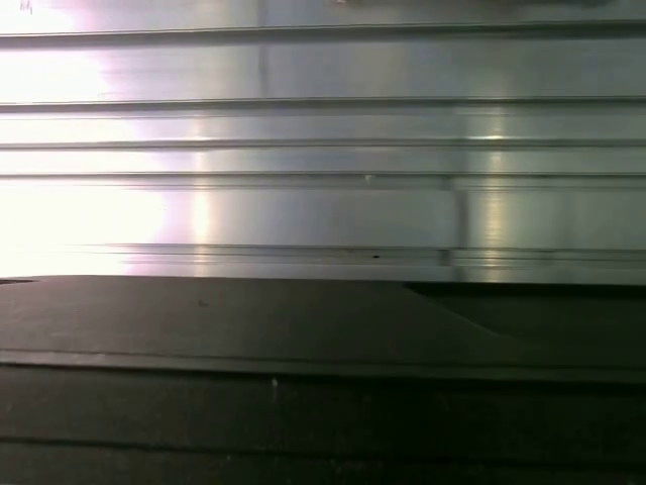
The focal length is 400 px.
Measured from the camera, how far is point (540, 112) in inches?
8.48

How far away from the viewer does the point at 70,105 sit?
0.229 meters

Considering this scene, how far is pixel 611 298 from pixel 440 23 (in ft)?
0.578

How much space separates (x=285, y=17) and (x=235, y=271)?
5.64 inches

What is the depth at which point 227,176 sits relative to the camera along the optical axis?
0.231 metres

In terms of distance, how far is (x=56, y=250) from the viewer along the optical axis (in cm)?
23.7

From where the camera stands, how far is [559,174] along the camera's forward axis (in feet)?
0.711

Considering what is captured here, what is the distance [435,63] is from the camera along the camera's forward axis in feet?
0.710

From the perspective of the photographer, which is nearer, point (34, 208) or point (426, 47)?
point (426, 47)

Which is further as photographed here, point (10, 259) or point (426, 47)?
point (10, 259)

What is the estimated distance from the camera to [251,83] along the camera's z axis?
8.77 inches

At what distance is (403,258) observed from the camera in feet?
0.747

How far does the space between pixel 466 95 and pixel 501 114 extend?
21 mm

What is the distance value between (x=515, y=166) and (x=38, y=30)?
0.280 metres

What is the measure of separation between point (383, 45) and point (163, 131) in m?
0.132

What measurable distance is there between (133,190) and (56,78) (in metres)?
0.077

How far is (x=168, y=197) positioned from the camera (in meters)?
0.234

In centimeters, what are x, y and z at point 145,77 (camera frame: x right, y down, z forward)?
(-10.1, -9.6, 22.6)

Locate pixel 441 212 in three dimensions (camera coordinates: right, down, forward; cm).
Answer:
(6.6, -1.9, 22.5)

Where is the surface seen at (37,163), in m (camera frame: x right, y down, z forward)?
(-0.168, -0.049, 0.234)
